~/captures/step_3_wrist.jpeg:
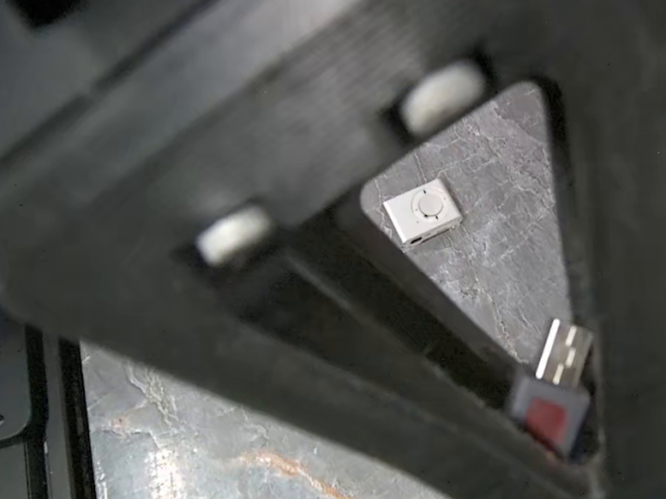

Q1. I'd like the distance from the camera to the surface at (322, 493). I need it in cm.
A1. 29.5 centimetres

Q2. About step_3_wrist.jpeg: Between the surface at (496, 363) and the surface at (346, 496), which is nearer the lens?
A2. the surface at (496, 363)

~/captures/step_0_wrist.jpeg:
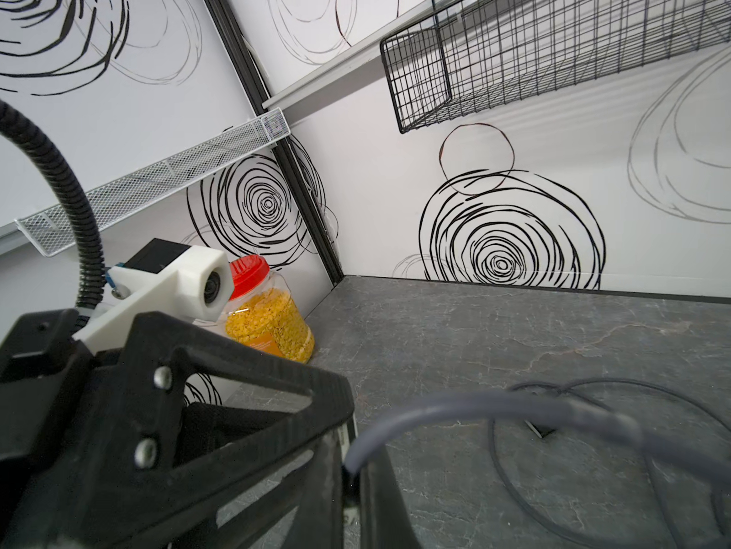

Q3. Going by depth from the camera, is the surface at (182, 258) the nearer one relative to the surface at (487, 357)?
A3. yes

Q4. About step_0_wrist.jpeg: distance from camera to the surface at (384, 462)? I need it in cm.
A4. 8.0 centimetres

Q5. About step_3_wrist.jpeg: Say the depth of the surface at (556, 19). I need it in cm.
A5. 4.4 centimetres

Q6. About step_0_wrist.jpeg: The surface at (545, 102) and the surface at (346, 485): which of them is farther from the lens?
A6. the surface at (545, 102)

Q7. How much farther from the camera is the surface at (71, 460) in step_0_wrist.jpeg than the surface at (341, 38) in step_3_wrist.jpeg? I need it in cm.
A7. 2.6 centimetres

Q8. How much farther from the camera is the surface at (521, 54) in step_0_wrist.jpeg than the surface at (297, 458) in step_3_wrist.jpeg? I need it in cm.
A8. 9.3 centimetres

